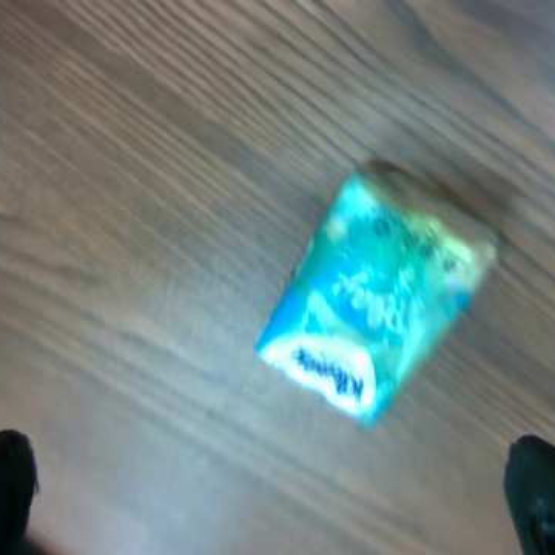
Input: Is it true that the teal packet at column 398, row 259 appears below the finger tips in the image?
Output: No.
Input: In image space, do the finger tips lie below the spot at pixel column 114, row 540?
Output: No.
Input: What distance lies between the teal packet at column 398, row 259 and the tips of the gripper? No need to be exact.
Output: Roughly 7 centimetres.
